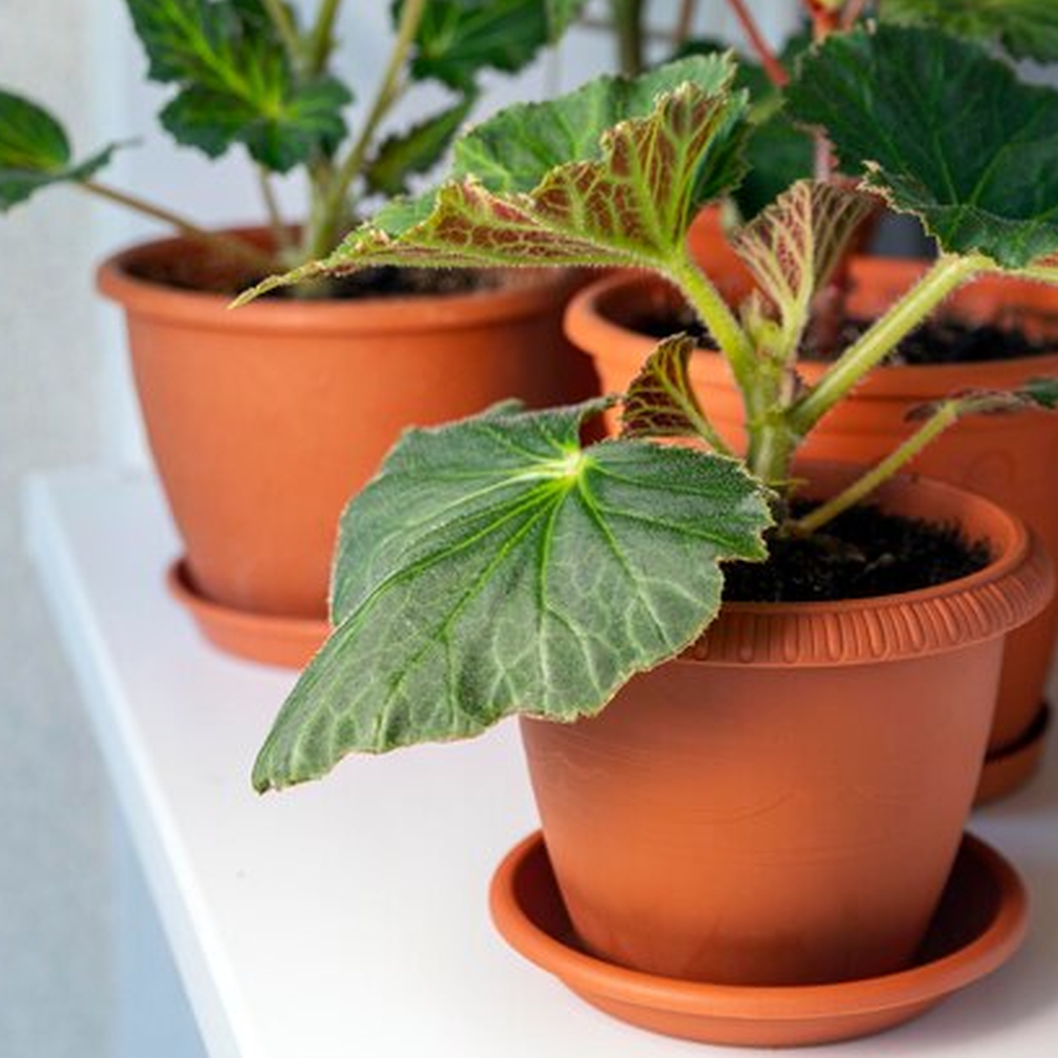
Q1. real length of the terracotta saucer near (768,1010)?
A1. 12.1 cm

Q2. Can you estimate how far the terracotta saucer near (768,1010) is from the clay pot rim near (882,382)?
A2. 19.5 cm

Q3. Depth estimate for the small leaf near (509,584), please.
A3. 77.3 cm

